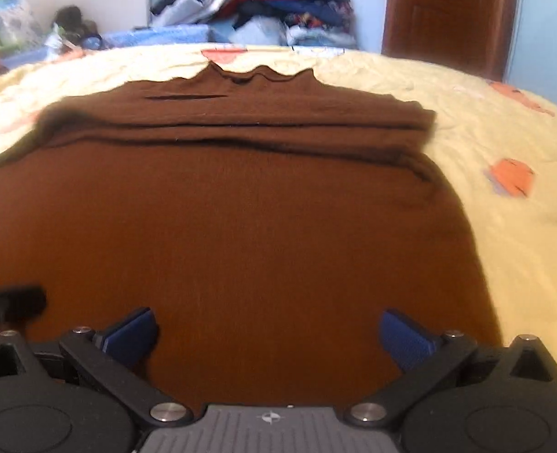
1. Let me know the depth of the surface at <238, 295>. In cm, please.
approx. 16.1 cm
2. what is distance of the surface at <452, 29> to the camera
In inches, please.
approx. 76.3 in
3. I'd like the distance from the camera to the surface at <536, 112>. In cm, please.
approx. 45.9 cm
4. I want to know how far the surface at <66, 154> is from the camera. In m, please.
approx. 0.273 m
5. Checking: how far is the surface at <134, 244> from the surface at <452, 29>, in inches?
approx. 103.9 in
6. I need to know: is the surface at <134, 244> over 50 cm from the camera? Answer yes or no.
no
